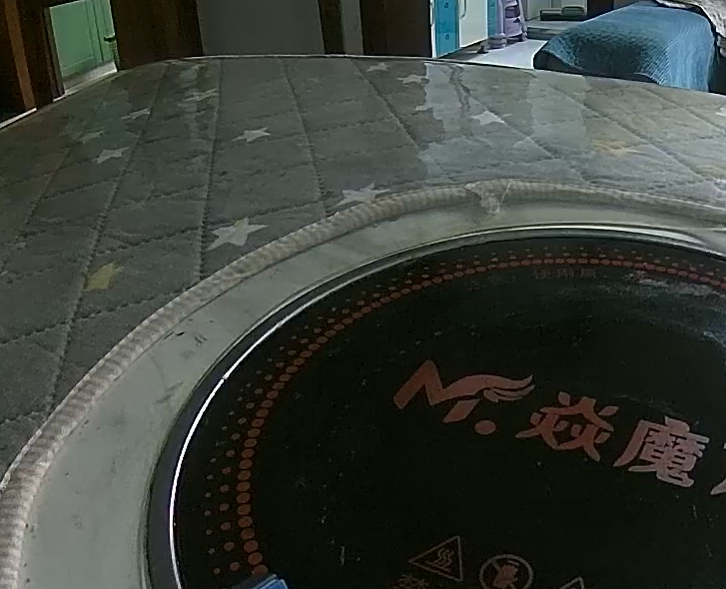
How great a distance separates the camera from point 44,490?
0.204m

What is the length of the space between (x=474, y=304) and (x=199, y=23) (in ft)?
9.183

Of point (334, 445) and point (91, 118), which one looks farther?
point (91, 118)

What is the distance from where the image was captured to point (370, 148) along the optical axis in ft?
1.326

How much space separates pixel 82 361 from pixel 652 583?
20.5 centimetres

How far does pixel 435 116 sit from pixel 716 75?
48.05 inches

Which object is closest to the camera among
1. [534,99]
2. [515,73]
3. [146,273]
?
[146,273]

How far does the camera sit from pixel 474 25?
335.3cm

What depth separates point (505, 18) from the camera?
3.576 metres

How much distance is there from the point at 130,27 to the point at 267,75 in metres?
2.743

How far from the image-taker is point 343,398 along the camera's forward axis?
22.2cm

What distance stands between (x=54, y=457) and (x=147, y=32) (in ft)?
9.770

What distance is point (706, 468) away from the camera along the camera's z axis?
175 millimetres

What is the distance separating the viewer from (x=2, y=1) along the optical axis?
385.0 cm

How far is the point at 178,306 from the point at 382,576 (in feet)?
0.497

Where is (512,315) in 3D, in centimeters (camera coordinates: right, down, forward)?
(5.0, 0.7, 24.8)

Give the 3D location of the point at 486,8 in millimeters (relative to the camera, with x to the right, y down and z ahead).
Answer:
(534, -1402, 3396)

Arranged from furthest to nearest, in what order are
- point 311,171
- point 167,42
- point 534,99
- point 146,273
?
point 167,42 > point 534,99 > point 311,171 > point 146,273

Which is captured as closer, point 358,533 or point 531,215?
point 358,533

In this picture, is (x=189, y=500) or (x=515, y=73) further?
(x=515, y=73)

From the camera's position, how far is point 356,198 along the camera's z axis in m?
0.346

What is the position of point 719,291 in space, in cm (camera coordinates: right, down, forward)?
(12.7, -0.4, 24.6)

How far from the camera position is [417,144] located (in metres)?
0.400
